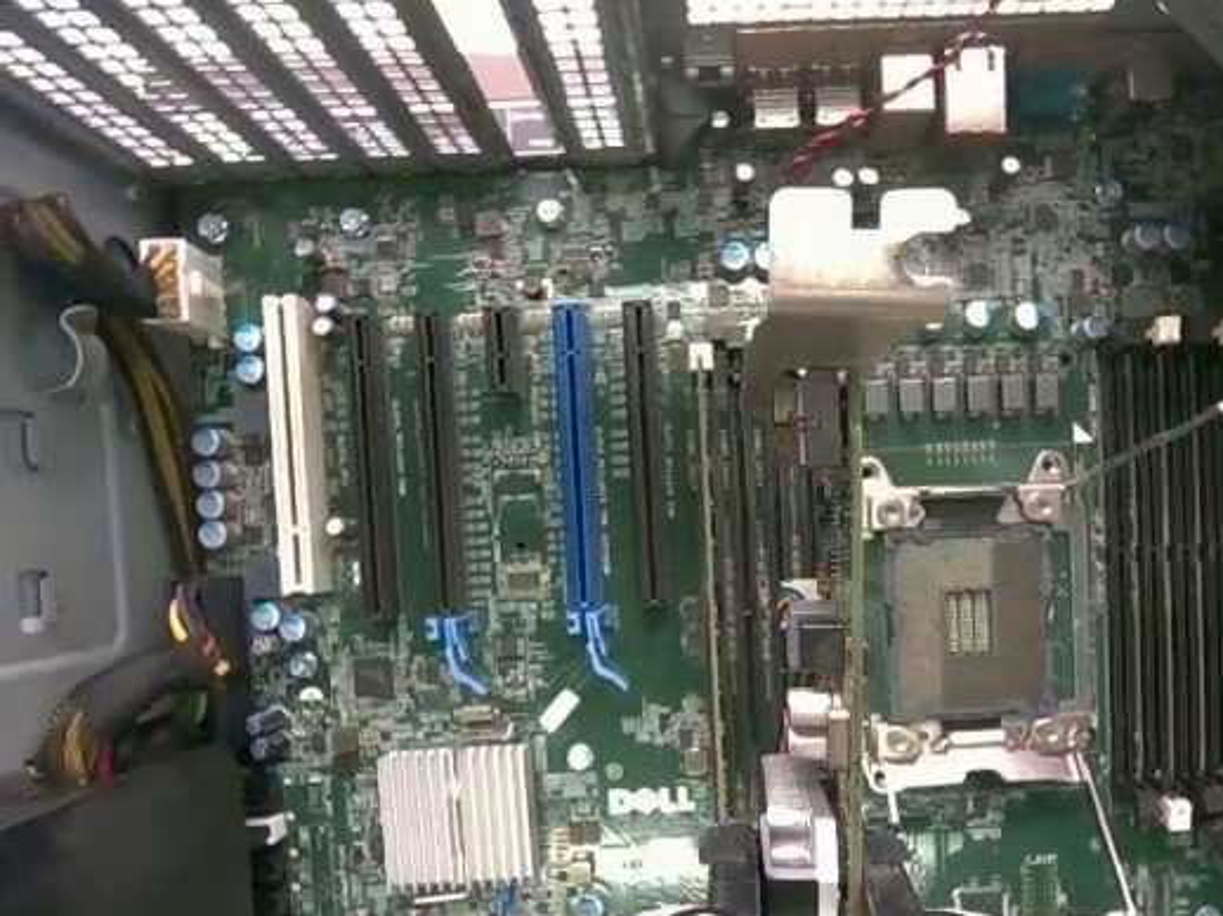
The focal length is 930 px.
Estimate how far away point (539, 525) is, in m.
0.281
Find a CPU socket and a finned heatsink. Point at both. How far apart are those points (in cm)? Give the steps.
CPU socket: at (966, 622), depth ≈ 28.6 cm
Finned heatsink: at (456, 815), depth ≈ 27.6 cm
Gap across the image ≈ 16.4 cm
Depth gap = 28.6 - 27.6 = 1.0 cm
Straight-line distance = √(gap across the image² + depth gap²) = √(16.4² + 1.0²) = 16.4 cm
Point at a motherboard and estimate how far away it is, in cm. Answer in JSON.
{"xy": [506, 633], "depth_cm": 28.2}
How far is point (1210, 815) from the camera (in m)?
0.276
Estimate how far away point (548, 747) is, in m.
0.283
